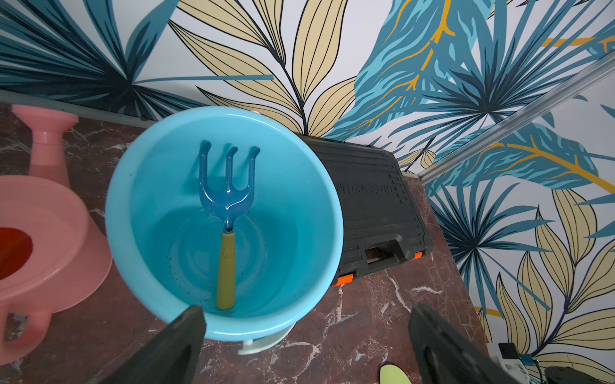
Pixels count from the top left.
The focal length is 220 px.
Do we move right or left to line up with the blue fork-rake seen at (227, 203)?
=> left
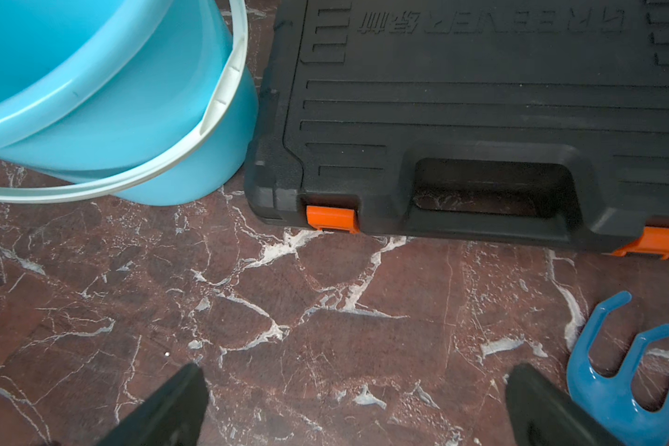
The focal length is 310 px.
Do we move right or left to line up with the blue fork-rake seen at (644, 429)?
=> right
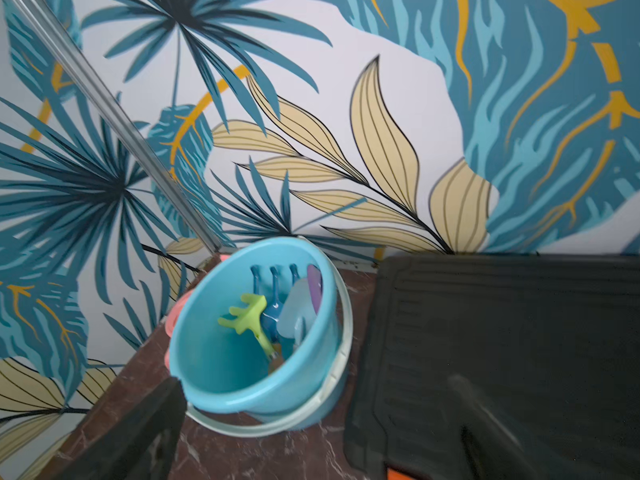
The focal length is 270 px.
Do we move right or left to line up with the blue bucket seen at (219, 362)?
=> left
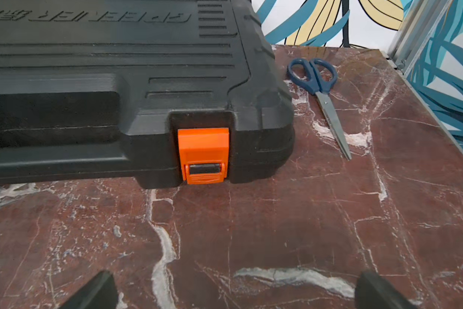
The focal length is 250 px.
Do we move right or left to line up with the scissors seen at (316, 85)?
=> right
